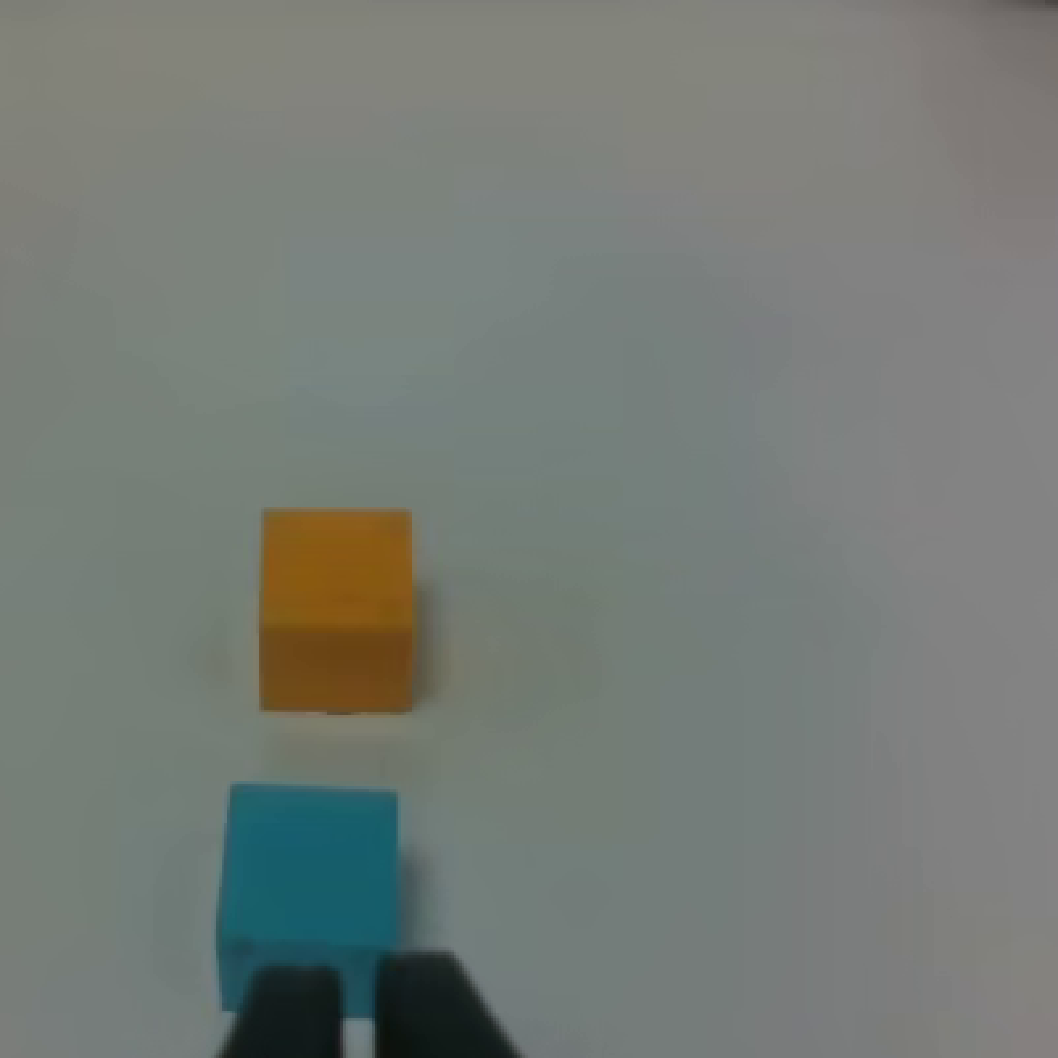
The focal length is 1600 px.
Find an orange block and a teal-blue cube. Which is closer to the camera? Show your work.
Orange block: at (333, 565), depth ≈ 42.6 cm
Teal-blue cube: at (312, 871), depth ≈ 37.2 cm
Comparison: 37.2 < 42.6
Answer: teal-blue cube
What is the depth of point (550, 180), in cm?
58.7
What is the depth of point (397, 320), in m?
0.542
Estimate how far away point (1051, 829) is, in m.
0.419
